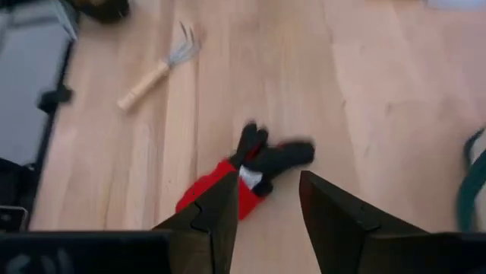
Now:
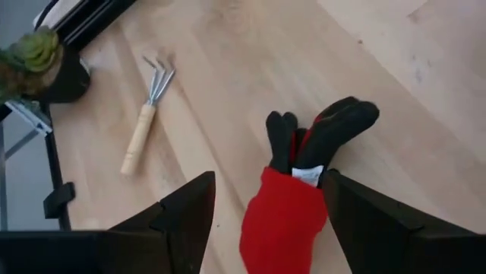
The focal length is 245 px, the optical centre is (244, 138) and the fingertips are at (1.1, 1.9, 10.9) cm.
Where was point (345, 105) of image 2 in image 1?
[295, 146]
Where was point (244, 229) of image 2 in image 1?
[186, 191]
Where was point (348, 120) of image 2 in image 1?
[289, 155]
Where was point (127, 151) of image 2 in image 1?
[130, 90]
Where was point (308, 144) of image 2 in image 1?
[260, 159]
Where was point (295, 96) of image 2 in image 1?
[277, 115]
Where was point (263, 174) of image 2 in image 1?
[221, 163]
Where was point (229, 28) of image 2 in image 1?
[258, 39]
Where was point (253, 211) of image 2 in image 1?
[199, 182]
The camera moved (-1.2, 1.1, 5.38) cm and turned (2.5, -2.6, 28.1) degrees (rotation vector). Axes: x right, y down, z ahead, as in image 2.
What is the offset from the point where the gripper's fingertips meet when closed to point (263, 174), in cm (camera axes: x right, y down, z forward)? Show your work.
In image 1: (221, 163)
Lens distortion: small, but the shift is too small to rely on once the turn is undone
Depth by eye ≈ 19.5 cm
Right of the camera = (x − centre x) × depth ÷ focal length = (263 − 244) × 19.5 ÷ 245 = 1.5 cm
Down from the camera = (y − centre y) × depth ÷ focal length = (174 − 138) × 19.5 ÷ 245 = 2.9 cm
Offset = (right, down, depth) − fingertips = (1.5, 2.9, 19.5) − (1.1, 1.9, 10.9) = (0.4, 1.0, 8.6) cm
Between the fingers? no
